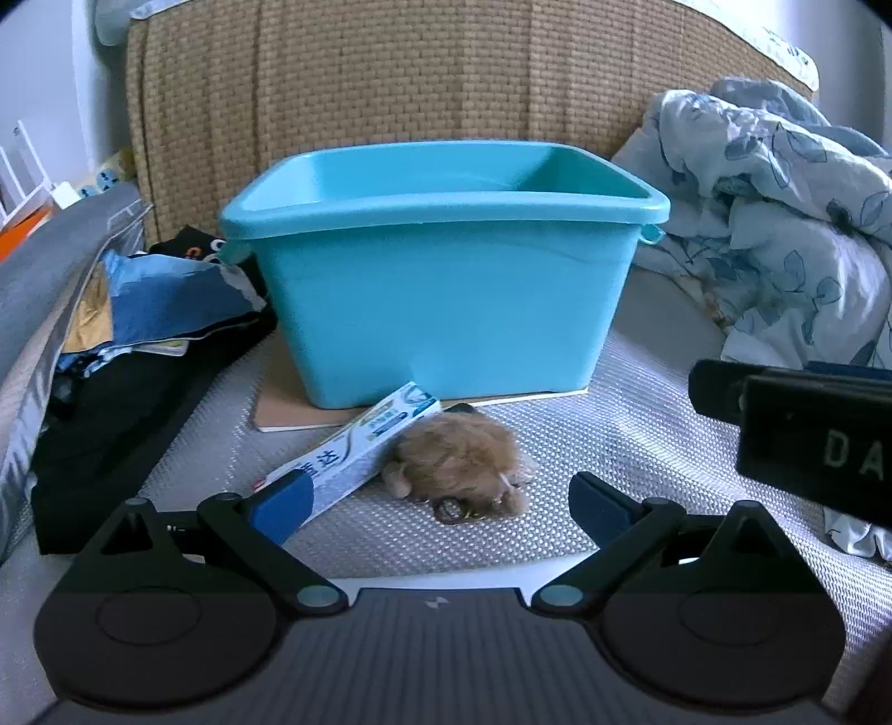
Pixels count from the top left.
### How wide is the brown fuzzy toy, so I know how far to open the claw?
about 7.8 cm

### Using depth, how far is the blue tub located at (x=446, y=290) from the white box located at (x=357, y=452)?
about 10.2 cm

